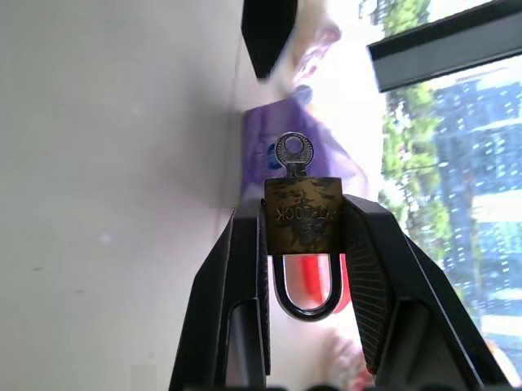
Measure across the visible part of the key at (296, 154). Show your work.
Physical size ≈ 1.3 cm
Opposite edges: (275, 154), (313, 154)
Apparent size = 313 − 275 = 38 px
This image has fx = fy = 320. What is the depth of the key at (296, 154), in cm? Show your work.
Distance from the camera = focal length × physical size / apparent size = 320 × 1.3 / 38 = 10.9 cm
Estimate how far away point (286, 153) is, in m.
0.108
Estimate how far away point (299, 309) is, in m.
0.097
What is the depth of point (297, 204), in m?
0.095
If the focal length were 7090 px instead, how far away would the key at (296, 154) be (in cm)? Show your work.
Distance from the camera = focal length × physical size / apparent size = 7090 × 1.3 / 38 = 242.6 cm
